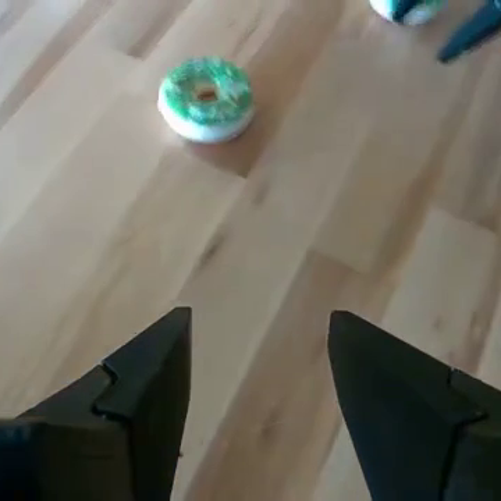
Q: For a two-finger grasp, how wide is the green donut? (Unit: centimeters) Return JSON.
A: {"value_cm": 4.8}
